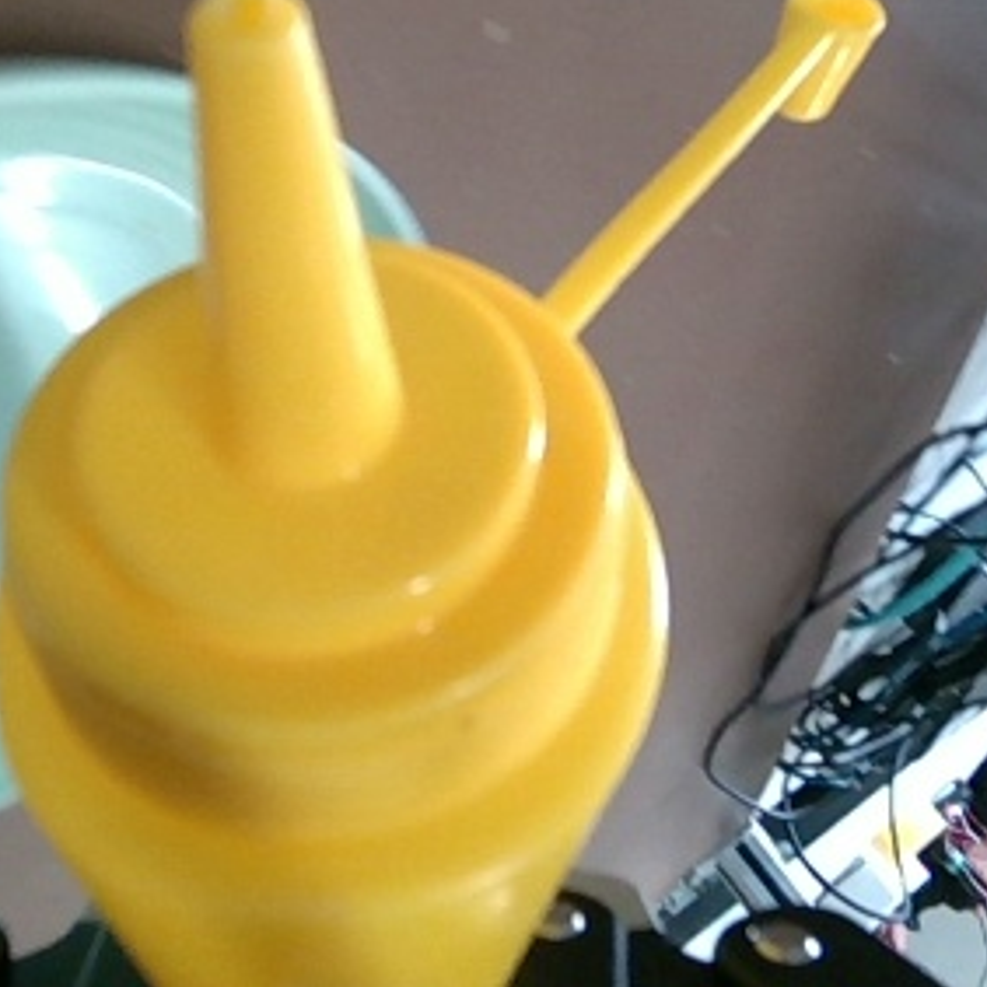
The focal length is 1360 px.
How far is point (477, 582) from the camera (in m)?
0.09
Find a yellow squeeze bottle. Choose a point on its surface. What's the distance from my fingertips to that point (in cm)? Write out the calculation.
Where the fingertips would meet: pixel (391, 817), depth ≈ 16.4 cm
Yellow squeeze bottle: pixel (327, 635), depth ≈ 8.0 cm
Forward = object depth - fingertip depth = 8.0 - 16.4 = -8.4 cm
Right of the fingertips ≈ 0.2 cm
Down from the fingertips ≈ -4.1 cm
Straight-line distance = sqrt(forward^2 + right^2 + down^2) = sqrt((-8.4)^2 + 0.2^2 + (-4.1)^2) = 9.3 cm
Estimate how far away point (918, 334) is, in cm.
57.4
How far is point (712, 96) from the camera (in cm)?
35.4
